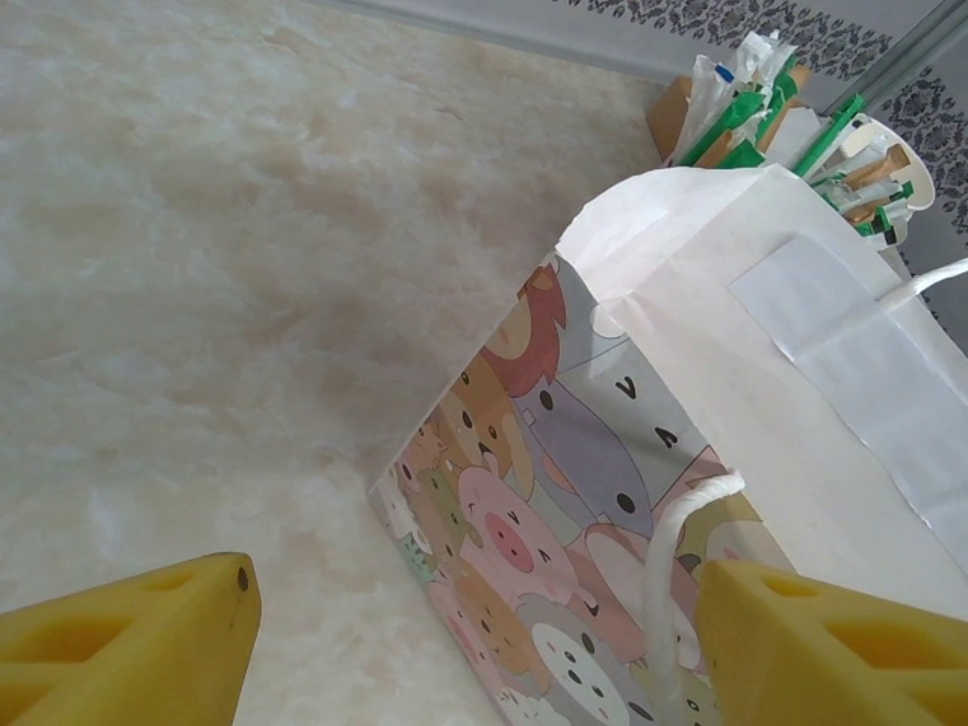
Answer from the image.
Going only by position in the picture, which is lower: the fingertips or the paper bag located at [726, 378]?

the fingertips

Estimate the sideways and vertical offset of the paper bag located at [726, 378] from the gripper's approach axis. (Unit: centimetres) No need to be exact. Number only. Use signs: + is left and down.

[-11, 5]

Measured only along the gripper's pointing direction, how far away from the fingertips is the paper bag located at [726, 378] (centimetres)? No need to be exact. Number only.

17

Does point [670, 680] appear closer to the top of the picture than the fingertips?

no

